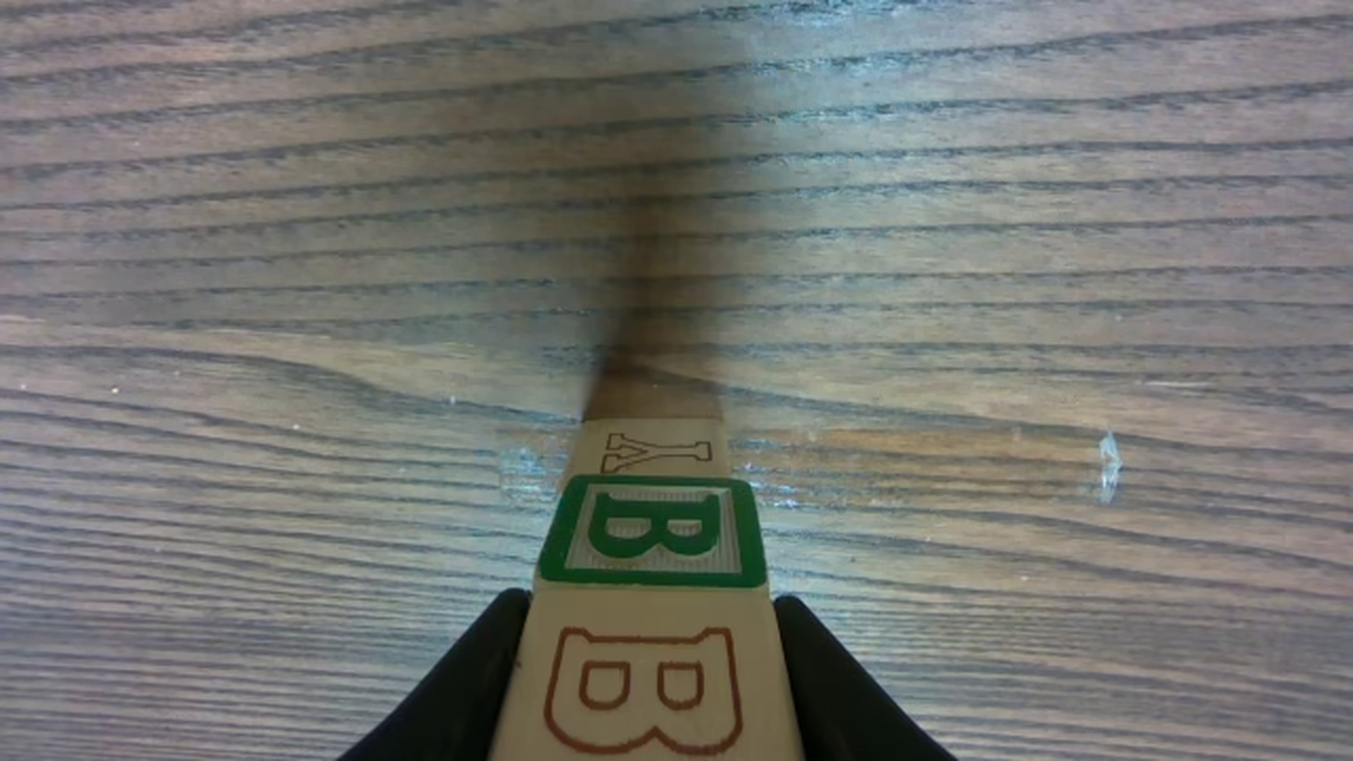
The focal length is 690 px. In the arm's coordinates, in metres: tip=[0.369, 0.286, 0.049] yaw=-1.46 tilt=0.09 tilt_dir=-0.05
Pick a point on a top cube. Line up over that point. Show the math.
Top cube: at (633, 698)
Spot straight below the gripper: (667, 458)
Offset right in the image ≈ -0.004 m
Offset up in the image ≈ 0.011 m, ignoring height (the point only appears below the landing spot because of the viewpoint)
Image right, in the arm's axes = (cos(yaw), sin(yaw)) = (cos(-1.46), sin(-1.46)) = (0.111, -0.994)
Image up, in the arm's axes = (-sin(yaw), cos(yaw)) = (0.994, 0.111)
Move = offset right * image right + offset up * image up = -0.004 * (0.111, -0.994) + 0.011 * (0.994, 0.111) = (0.010, 0.005) m
Target = tip + move = (0.369, 0.286) + (0.010, 0.005) = (0.379, 0.291) m
Distance to move = sqrt(0.010^2 + 0.005^2) = 0.011 m
Lined up before the move (within 0.02 m)? 0.011 < 0.02, so yes
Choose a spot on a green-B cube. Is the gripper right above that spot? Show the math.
Green-B cube: at (650, 535)
Spot straight below the gripper: (667, 458)
Offset right in the image ≈ -0.003 m
Offset up in the image ≈ 0.012 m, ignoring height (the point only appears below the landing spot because of the viewpoint)
Image right, in the arm's axes = (cos(yaw), sin(yaw)) = (cos(-1.46), sin(-1.46)) = (0.111, -0.994)
Image up, in the arm's axes = (-sin(yaw), cos(yaw)) = (0.994, 0.111)
Move = offset right * image right + offset up * image up = -0.003 * (0.111, -0.994) + 0.012 * (0.994, 0.111) = (0.012, 0.004) m
Target = tip + move = (0.369, 0.286) + (0.012, 0.004) = (0.381, 0.290) m
Distance to move = sqrt(0.012^2 + 0.004^2) = 0.013 m
Lined up (within 0.02 m)? 0.013 < 0.02, so yes
